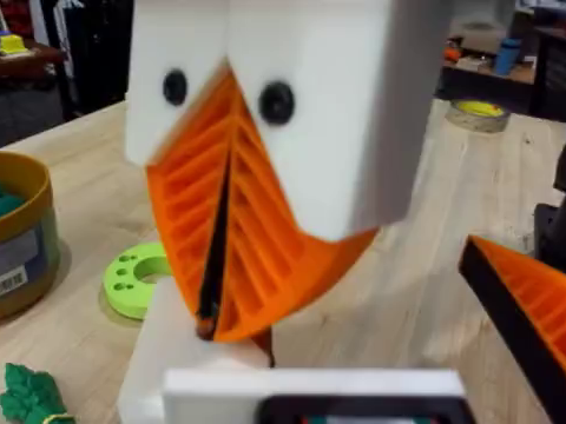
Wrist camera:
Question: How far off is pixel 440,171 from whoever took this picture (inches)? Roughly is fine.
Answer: 25in

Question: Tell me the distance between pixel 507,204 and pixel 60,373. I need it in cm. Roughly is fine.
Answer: 54cm

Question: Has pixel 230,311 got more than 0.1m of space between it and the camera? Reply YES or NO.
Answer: YES

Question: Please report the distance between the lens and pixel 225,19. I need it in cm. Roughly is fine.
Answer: 12cm

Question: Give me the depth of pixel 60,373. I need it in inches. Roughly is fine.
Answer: 12in

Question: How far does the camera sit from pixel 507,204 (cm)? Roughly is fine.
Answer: 57cm

